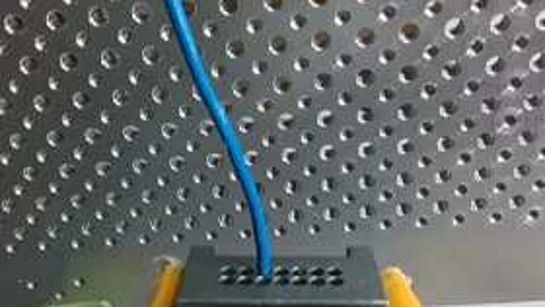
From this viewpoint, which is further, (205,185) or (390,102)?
(205,185)

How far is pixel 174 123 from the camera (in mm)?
299

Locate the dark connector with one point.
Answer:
[279, 286]

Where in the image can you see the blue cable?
(224, 133)

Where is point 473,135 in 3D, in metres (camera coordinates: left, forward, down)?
(-0.101, 0.297, -0.009)

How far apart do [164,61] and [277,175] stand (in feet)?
0.274

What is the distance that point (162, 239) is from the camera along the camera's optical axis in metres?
0.339

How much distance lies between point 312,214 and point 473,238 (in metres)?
0.093

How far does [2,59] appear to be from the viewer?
11.21 inches

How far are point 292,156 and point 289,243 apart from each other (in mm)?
57

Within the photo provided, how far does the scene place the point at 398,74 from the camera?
0.282 m

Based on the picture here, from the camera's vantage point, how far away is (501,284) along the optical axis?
348 mm

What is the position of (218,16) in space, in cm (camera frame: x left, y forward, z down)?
(2.4, 27.1, -6.2)

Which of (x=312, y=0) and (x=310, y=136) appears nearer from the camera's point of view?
(x=312, y=0)

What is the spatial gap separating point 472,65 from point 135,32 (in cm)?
15.7

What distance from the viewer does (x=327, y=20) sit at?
0.270m

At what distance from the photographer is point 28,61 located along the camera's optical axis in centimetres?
28.8

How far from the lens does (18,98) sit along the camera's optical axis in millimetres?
295
